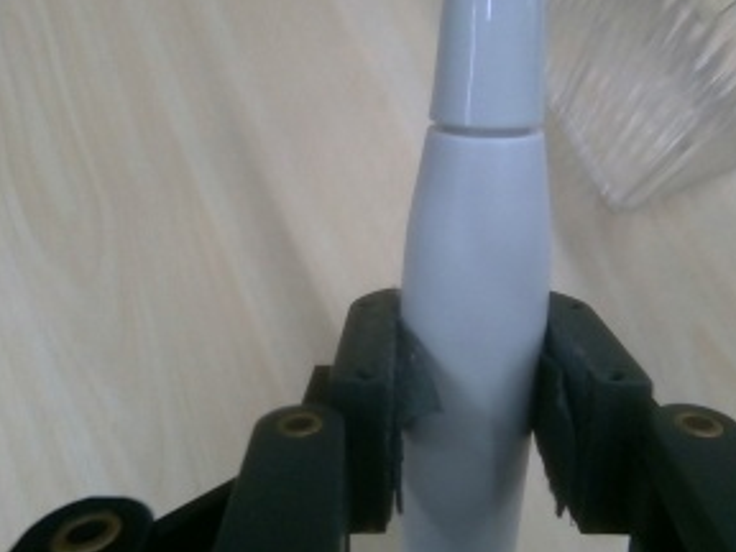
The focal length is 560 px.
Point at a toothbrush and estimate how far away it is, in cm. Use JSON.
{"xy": [476, 264], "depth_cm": 8.1}
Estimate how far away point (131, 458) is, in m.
0.183
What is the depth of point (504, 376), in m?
0.088
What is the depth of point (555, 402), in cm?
8.4
